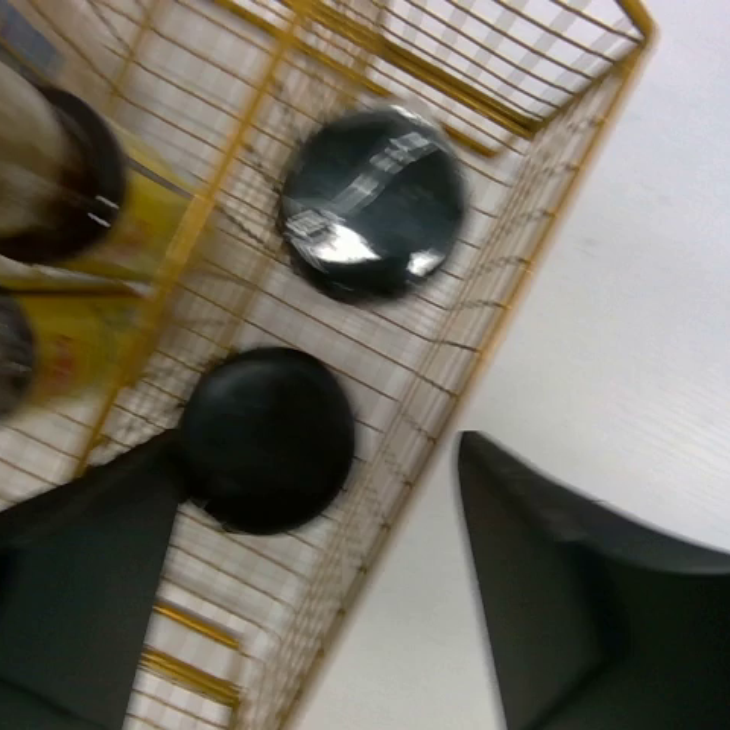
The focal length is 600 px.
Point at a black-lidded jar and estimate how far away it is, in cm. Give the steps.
Location: (265, 438)
Opposite edges: (265, 347), (265, 534)
Apparent span = 534 − 347 = 187 px
True span ≈ 4.1 cm
Distance = focal length × true span / apparent span = 600 × 4.1 / 187 = 13.2 cm
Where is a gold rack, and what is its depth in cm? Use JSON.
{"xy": [593, 92], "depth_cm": 18.1}
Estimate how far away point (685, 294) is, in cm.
27.4
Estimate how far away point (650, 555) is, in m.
0.07
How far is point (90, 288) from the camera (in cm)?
17.0
